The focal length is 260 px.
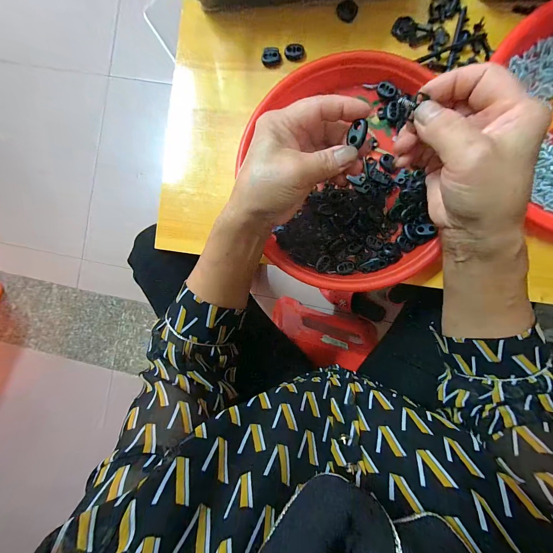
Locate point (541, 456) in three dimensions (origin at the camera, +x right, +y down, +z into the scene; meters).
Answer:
(0.195, 0.133, 0.192)

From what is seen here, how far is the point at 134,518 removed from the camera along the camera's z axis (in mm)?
152

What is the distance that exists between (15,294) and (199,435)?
3.762 ft

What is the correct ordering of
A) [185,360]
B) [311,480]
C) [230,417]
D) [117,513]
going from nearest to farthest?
[117,513]
[311,480]
[230,417]
[185,360]

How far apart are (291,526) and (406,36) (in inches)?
17.48

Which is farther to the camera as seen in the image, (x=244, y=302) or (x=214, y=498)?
(x=244, y=302)

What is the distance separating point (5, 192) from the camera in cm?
117.5

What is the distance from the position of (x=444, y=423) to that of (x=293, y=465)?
0.453 feet

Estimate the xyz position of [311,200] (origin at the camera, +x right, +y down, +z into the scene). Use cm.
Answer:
(3.9, -8.5, 29.1)

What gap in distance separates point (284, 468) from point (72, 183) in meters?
1.97

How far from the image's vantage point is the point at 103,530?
15.1 cm

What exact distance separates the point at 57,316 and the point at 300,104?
1110 mm

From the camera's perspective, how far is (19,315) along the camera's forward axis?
3.057 feet

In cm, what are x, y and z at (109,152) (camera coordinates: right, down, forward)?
(-61.9, -45.9, 96.6)

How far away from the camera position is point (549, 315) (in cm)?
65.5

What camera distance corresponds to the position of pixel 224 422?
21.7 centimetres

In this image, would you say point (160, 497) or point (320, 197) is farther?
point (320, 197)

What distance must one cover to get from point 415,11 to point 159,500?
0.49 metres

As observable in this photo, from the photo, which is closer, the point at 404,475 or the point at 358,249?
the point at 404,475

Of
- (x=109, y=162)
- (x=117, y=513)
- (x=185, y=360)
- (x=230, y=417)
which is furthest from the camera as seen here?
(x=109, y=162)

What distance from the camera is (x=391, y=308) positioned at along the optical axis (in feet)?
2.47

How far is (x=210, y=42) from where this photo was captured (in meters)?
0.33

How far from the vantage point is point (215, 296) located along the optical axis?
0.26 meters
